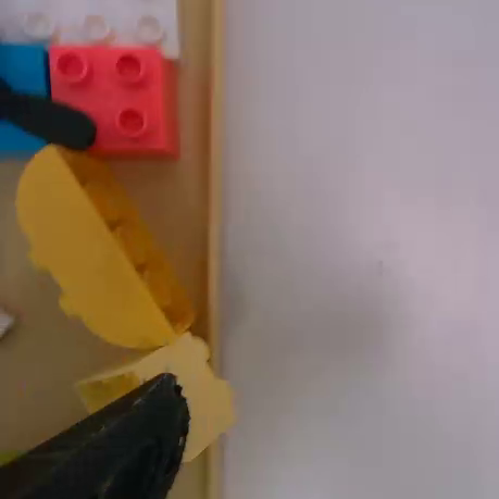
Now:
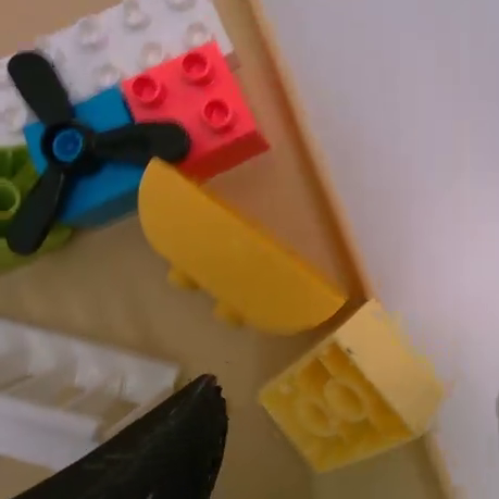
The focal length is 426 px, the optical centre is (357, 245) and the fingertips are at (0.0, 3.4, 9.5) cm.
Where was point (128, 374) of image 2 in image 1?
out of view
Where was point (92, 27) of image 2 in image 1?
out of view
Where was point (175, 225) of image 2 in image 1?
[48, 217]
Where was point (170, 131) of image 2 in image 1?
[78, 123]
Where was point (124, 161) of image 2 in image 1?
[28, 127]
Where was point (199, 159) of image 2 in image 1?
[102, 153]
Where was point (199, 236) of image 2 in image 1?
[67, 235]
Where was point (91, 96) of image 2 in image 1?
[15, 39]
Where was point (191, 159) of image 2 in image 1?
[94, 151]
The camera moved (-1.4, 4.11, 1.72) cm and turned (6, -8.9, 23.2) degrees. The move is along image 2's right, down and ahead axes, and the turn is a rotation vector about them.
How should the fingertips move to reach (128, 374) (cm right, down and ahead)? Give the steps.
Same point in image 1: out of view, so can't triangulate
Depth: about 14.2 cm
Right of the camera = (x - centre x) * depth / focal length = (128 - 357) * 14.2 / 426 = -7.6 cm
Down from the camera = (y - centre y) * depth / focal length = (374 - 245) * 14.2 / 426 = 4.3 cm
From the fingertips = (right, down, depth) - fingertips = (-7.6, 4.3, 14.2) - (0.0, 3.4, 9.5) = (-7.6, 0.9, 4.7) cm
Is that point where the fingertips would close? no
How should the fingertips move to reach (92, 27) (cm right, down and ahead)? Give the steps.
Same point in image 1: out of view, so can't triangulate
Depth: about 13.8 cm
Right of the camera: about -8.7 cm
Down from the camera: about -7.2 cm
From the fingertips = (right, down, depth) - fingertips = (-8.7, -7.2, 13.8) - (0.0, 3.4, 9.5) = (-8.7, -10.6, 4.3) cm
Is that point where the fingertips would close? no
